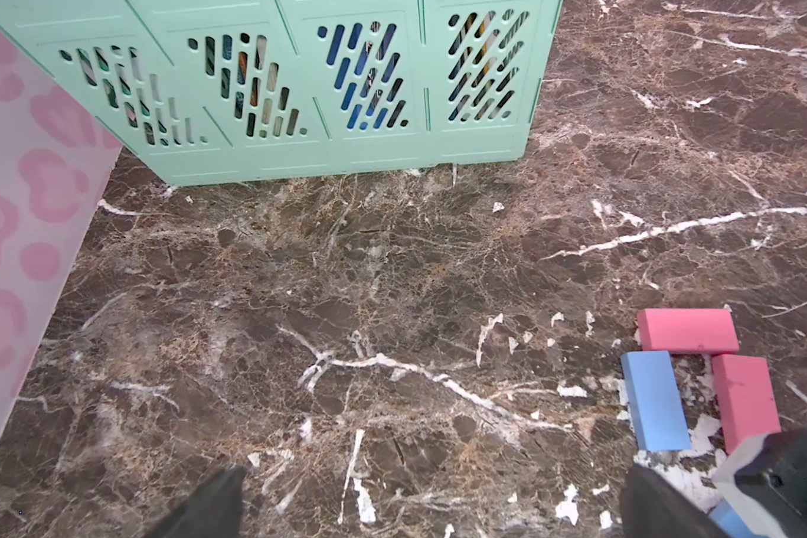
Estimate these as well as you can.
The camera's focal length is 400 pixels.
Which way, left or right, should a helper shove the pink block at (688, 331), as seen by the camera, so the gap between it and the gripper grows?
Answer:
right
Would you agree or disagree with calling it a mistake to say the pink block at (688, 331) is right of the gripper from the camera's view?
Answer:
disagree
